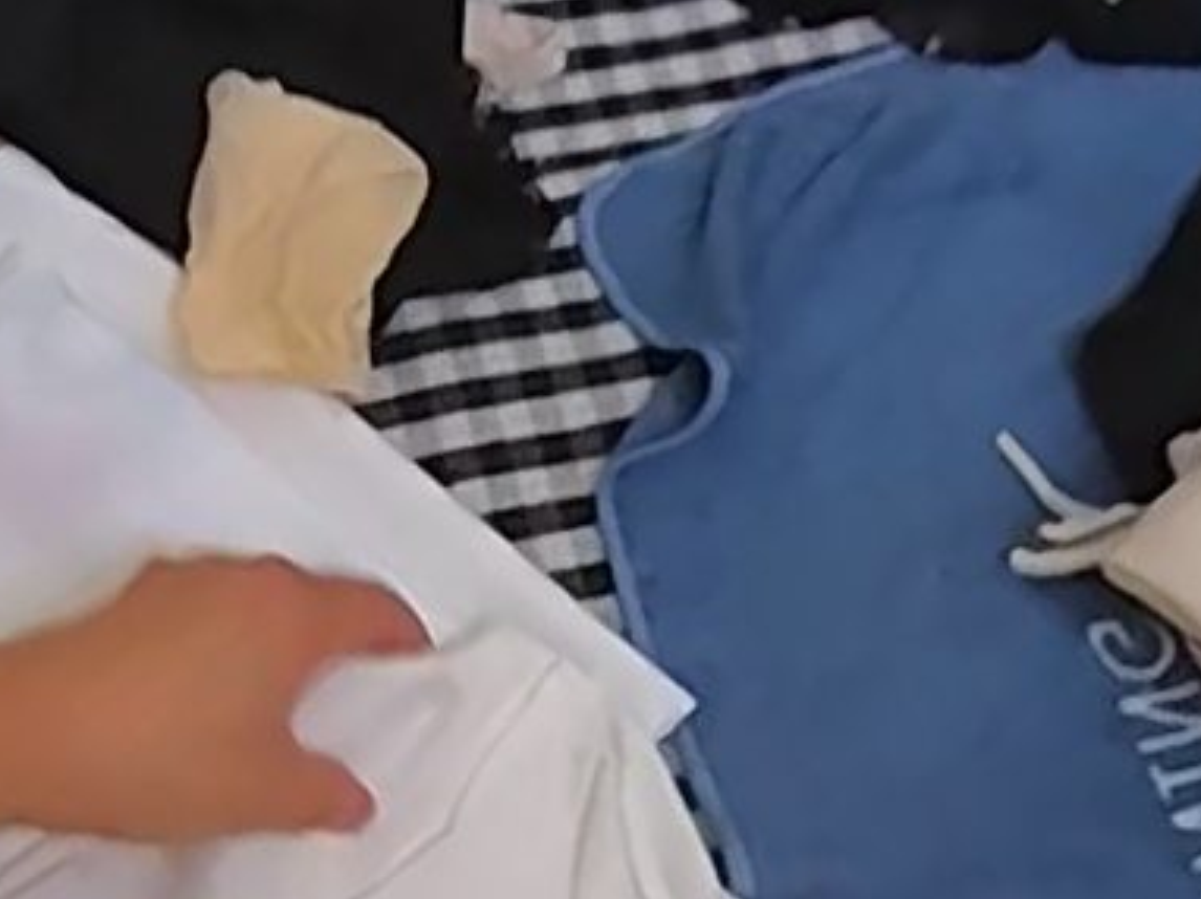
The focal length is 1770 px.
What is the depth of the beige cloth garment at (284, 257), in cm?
61.9
